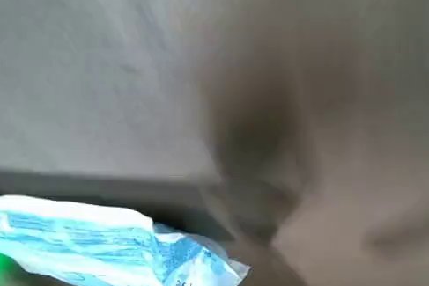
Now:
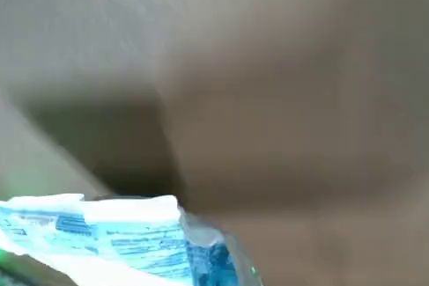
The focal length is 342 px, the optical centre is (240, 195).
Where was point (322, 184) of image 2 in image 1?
[393, 231]
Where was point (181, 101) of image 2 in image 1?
[224, 115]
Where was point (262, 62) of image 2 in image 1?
[356, 61]
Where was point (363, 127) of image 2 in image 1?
out of view
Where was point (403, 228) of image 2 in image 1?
out of view
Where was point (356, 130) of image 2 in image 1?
out of view
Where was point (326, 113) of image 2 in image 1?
out of view
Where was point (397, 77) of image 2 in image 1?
out of view
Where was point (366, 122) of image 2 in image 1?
out of view
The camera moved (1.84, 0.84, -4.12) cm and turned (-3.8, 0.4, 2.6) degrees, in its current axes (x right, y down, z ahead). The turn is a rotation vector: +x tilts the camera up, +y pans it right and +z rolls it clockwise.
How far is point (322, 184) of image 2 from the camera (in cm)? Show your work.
Match in image 1: (393, 231)
Lens distortion: small
Corrected for the turn = (393, 231) rotated by (3.8, -0.4, -2.6) degrees = (390, 201)
Disparity in x = 390 − 322 = 68 px
Pixels from centre = 390 − 240 = 150 px
Depth = (focal length × move right − pixels from centre × move ahead) / disparity = (342 × 1.84 − 150 × (-4.12)) / 68 = (629.28 − (-618)) / 68 = 1247.28 / 68 = 18.3 cm
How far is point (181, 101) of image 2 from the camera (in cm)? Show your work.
Match in image 1: (224, 115)
Lens distortion: small
Corrected for the turn = (224, 115) rotated by (3.8, -0.4, -2.6) degrees = (217, 92)
Disparity in x = 217 − 181 = 36 px
Pixels from centre = 217 − 240 = -23 px
Depth = (focal length × move right − pixels from centre × move ahead) / disparity = (342 × 1.84 − (-23) × (-4.12)) / 36 = (629.28 − 94.76) / 36 = 534.52 / 36 = 14.8 cm
